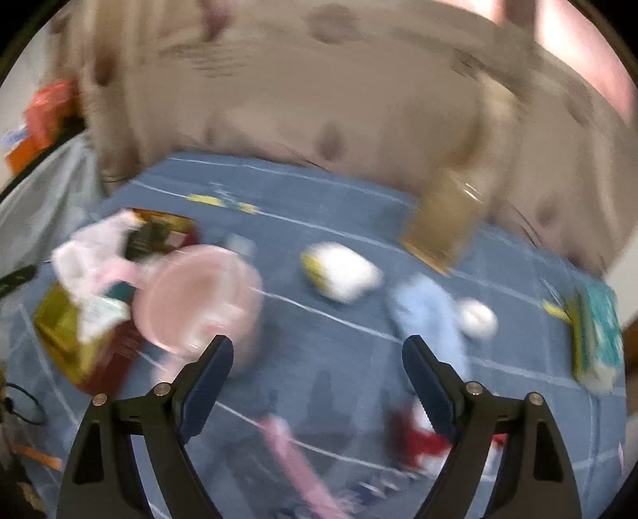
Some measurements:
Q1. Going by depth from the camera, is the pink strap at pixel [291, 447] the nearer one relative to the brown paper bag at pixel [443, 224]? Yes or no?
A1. Yes.

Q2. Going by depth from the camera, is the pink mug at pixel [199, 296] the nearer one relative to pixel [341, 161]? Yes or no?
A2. Yes.

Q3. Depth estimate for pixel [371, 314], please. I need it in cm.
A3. 25

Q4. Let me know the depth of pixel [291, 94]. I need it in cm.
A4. 35

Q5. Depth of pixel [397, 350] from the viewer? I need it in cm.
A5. 22

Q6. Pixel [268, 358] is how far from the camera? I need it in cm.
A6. 21

